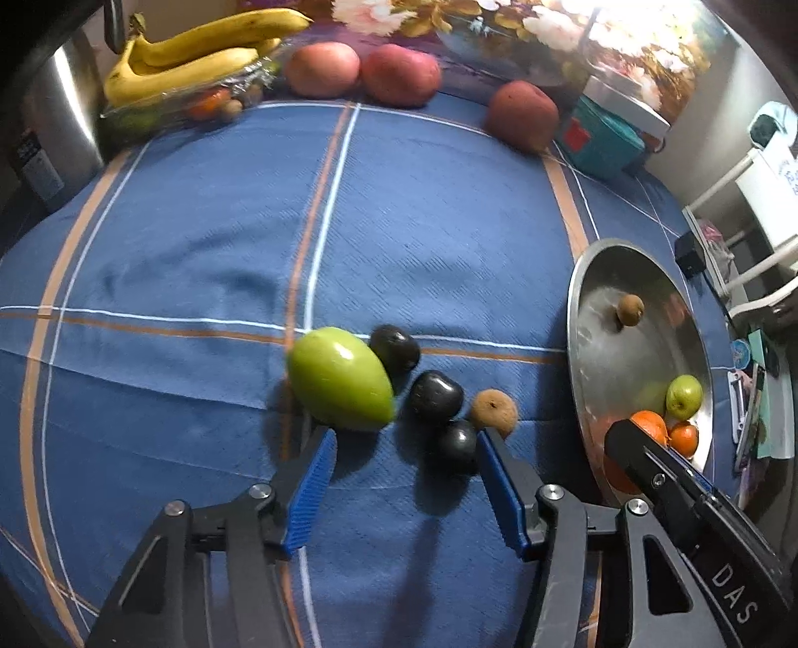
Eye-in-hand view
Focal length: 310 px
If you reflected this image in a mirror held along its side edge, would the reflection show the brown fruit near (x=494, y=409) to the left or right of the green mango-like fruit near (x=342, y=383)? left
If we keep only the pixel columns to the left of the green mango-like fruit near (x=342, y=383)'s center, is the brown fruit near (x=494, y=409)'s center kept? no
